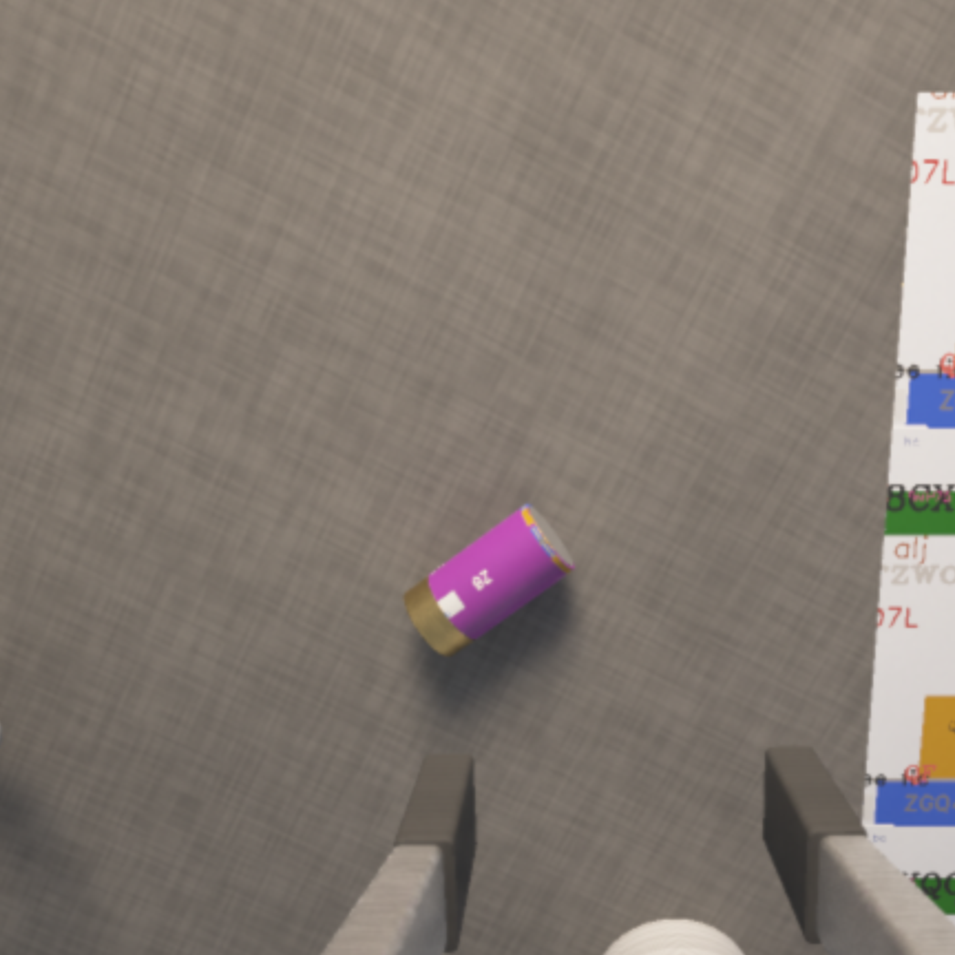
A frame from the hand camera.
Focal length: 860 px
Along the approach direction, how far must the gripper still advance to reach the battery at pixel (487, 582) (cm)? I'd say 9 centimeters.
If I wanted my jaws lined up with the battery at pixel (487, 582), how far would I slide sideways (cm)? It comes to 4 centimeters left.
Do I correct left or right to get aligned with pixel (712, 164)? It's right for pixel (712, 164).
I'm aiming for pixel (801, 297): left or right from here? Right, no doubt.
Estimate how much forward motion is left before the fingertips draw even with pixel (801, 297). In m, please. It's 0.11 meters.
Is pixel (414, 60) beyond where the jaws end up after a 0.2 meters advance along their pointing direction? no
